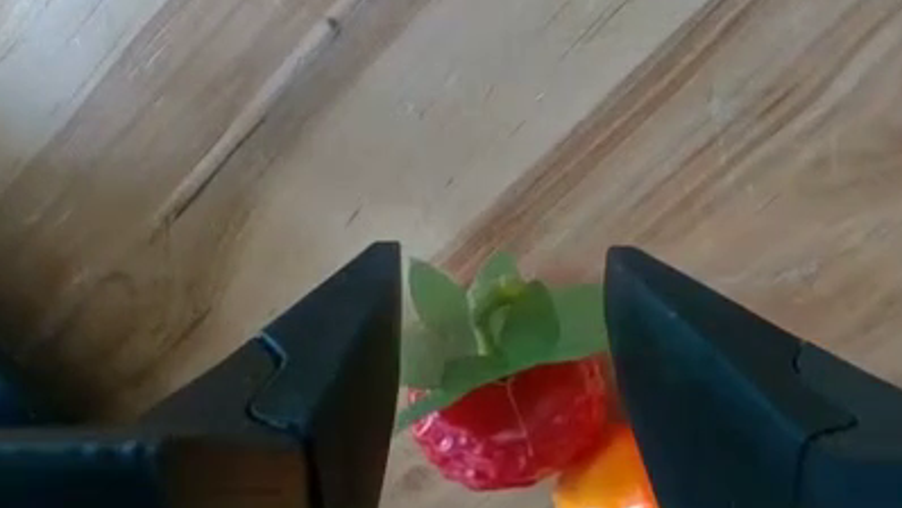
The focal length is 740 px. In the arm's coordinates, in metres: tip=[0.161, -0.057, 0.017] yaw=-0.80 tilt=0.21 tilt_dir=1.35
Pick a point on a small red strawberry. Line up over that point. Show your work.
Small red strawberry: pixel (492, 398)
Where the gripper would land: (502, 242)
Gap right in the picture ≈ -0.001 m
Gap up in the picture ≈ -0.018 m
Picture right, in the arm's axes = (cos(yaw), sin(yaw)) = (cos(-0.80), sin(-0.80)) = (0.697, -0.717)
Picture up, in the arm's axes = (-sin(yaw), cos(yaw)) = (0.717, 0.697)
Move = gap right × picture right + gap up × picture up = -0.001 × (0.697, -0.717) + (-0.018) × (0.717, 0.697) = (-0.014, -0.012) m
Goal = tip + move = (0.161, -0.057) + (-0.014, -0.012) = (0.147, -0.069) m
Length of the move = √((-0.014)² + (-0.012)²) = 0.018 m
Lined up already (within 0.02 m)? 0.018 < 0.02, so yes
